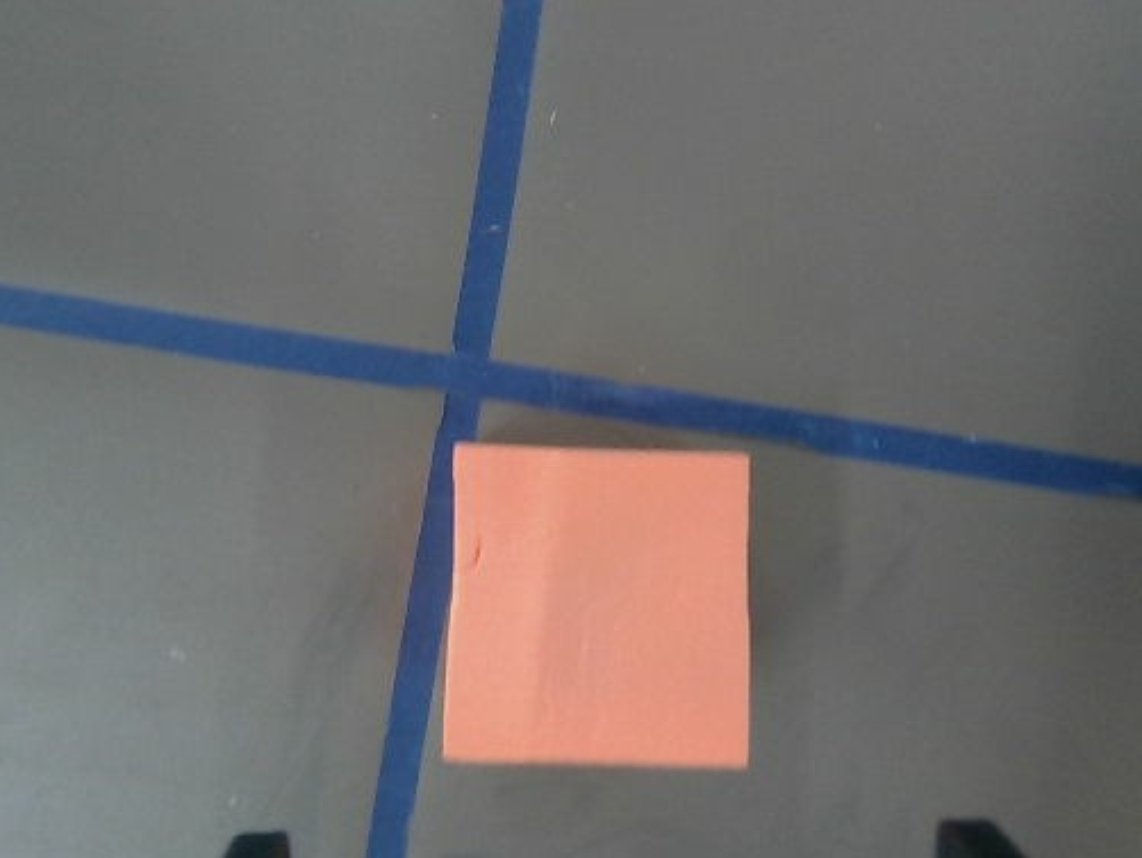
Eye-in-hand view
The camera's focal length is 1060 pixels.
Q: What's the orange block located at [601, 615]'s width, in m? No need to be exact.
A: ~0.06 meters.
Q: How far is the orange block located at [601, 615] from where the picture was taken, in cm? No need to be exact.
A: ~21 centimeters.
